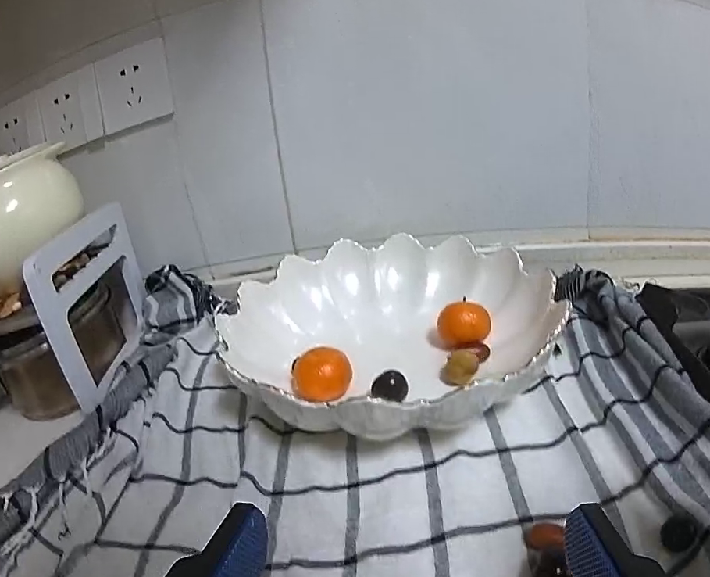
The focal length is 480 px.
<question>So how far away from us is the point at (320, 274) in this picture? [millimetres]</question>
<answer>About 496 millimetres from the camera.</answer>
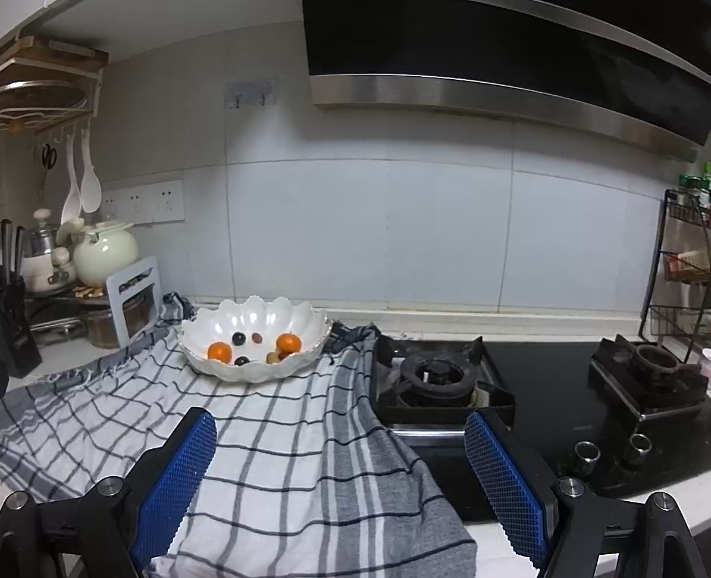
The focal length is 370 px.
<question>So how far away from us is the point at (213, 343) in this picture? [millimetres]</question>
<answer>About 627 millimetres from the camera.</answer>
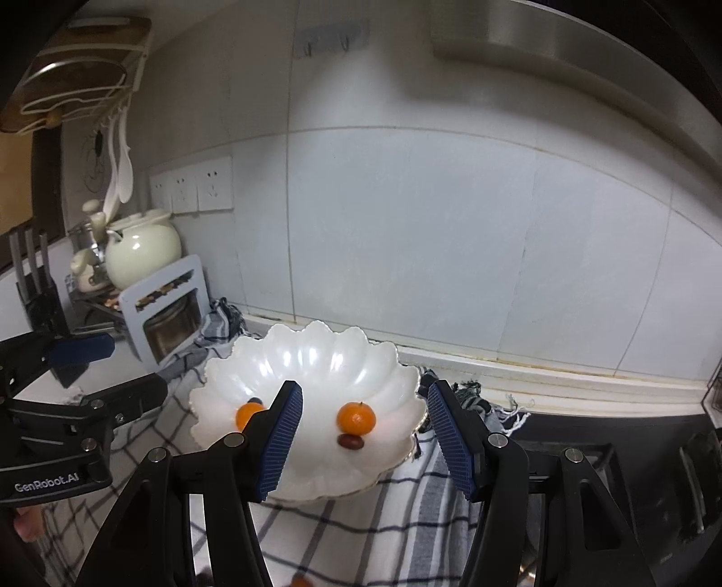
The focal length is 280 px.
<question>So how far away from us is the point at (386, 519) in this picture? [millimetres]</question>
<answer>About 230 millimetres from the camera.</answer>
